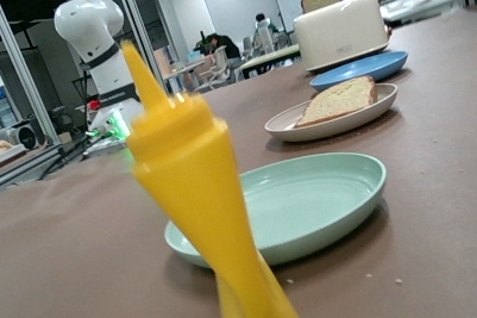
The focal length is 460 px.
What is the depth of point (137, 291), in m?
0.383
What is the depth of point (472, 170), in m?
0.376
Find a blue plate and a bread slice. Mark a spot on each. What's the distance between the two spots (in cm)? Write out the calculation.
Blue plate: pixel (380, 69), depth ≈ 84.8 cm
Bread slice: pixel (351, 95), depth ≈ 68.6 cm
Difference across the image ≈ 12.9 cm
Depth difference = 84.8 − 68.6 = 16.2 cm
Distance = √(difference across the image² + depth difference²) = √(12.9² + 16.2²) = 20.7 cm
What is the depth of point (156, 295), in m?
0.364
